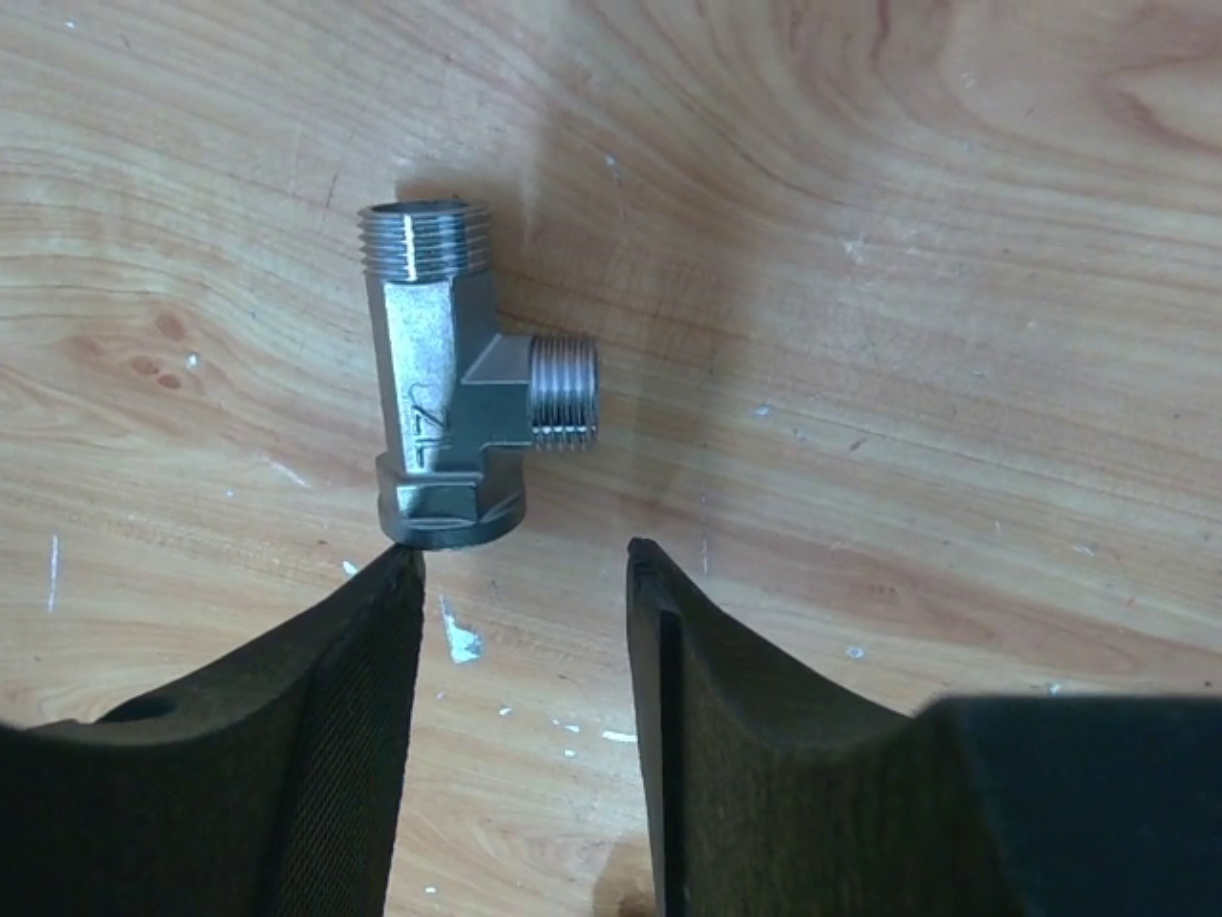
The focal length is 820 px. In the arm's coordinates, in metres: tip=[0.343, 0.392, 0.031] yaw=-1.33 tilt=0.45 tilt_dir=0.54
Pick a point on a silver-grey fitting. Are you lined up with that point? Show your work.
Silver-grey fitting: pixel (487, 392)
Going straight down, the gripper lands at: (539, 528)
Offset right in the image ≈ -0.005 m
Offset up in the image ≈ 0.036 m
Image right, in the arm's axes = (cos(yaw), sin(yaw)) = (cos(-1.33), sin(-1.33)) = (0.238, -0.971)
Image up, in the arm's axes = (-sin(yaw), cos(yaw)) = (0.971, 0.238)
Move = offset right × image right + offset up × image up = -0.005 × (0.238, -0.971) + 0.036 × (0.971, 0.238) = (0.034, 0.013) m
New position = tip + move = (0.343, 0.392) + (0.034, 0.013) = (0.377, 0.405) m
Length of the move = √(0.034² + 0.013²) = 0.036 m
Lined up (within 0.02 m)? 0.036 ≥ 0.02, so no
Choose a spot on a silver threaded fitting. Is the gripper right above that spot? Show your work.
Silver threaded fitting: pixel (560, 354)
Going straight down, the gripper lands at: (539, 528)
Offset right in the image ≈ 0.006 m
Offset up in the image ≈ 0.042 m
Image right, in the arm's axes = (cos(yaw), sin(yaw)) = (cos(-1.33), sin(-1.33)) = (0.238, -0.971)
Image up, in the arm's axes = (-sin(yaw), cos(yaw)) = (0.971, 0.238)
Move = offset right × image right + offset up × image up = 0.006 × (0.238, -0.971) + 0.042 × (0.971, 0.238) = (0.042, 0.004) m
New position = tip + move = (0.343, 0.392) + (0.042, 0.004) = (0.385, 0.396) m
Length of the move = √(0.042² + 0.004²) = 0.042 m
Lined up (within 0.02 m)? 0.042 ≥ 0.02, so no
